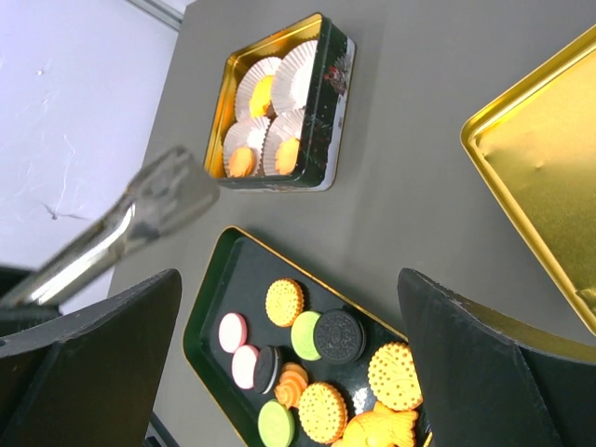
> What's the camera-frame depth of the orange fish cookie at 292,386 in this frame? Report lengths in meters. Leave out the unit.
0.340
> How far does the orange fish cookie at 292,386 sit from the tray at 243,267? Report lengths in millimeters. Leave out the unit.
159
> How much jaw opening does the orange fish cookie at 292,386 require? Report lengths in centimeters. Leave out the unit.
2.5
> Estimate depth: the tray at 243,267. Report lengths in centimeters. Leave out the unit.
44.8
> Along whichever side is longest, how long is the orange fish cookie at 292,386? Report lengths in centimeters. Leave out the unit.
3.8
